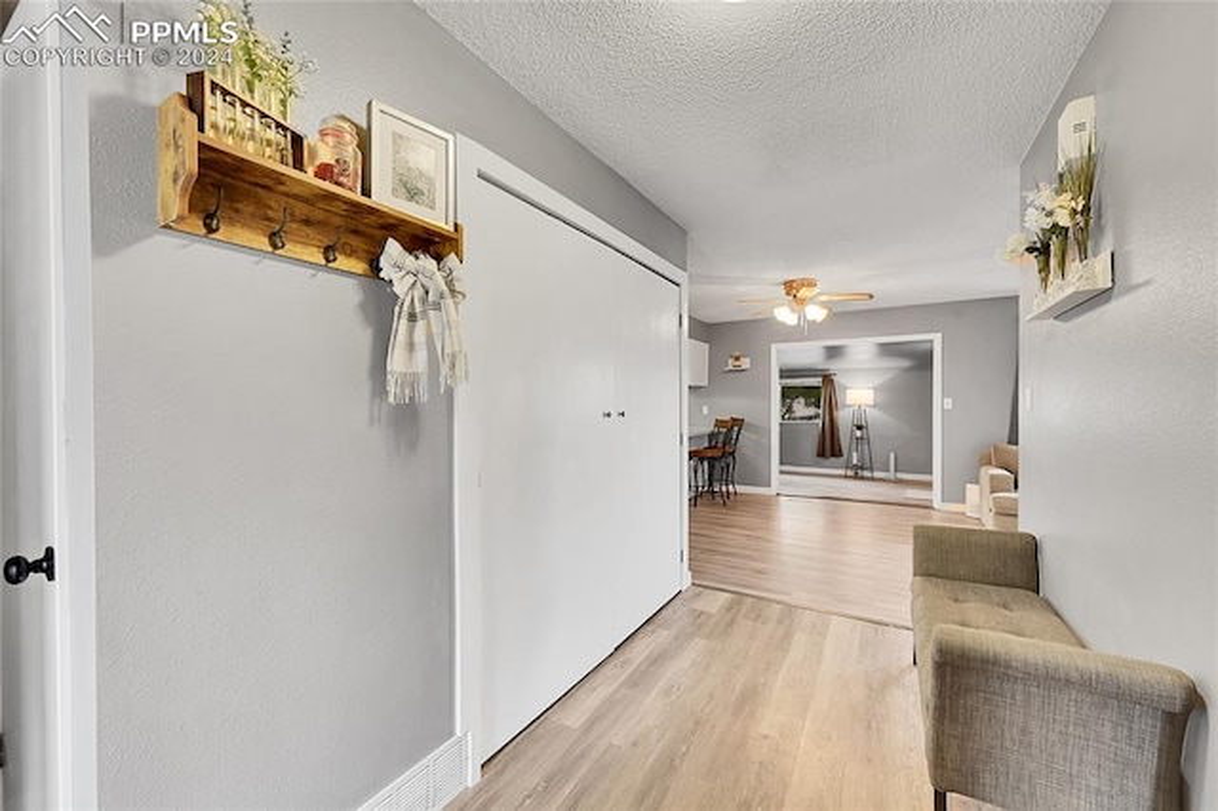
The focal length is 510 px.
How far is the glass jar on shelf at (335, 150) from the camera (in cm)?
121.5
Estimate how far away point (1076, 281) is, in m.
1.56
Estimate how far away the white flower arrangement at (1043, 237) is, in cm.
172.6
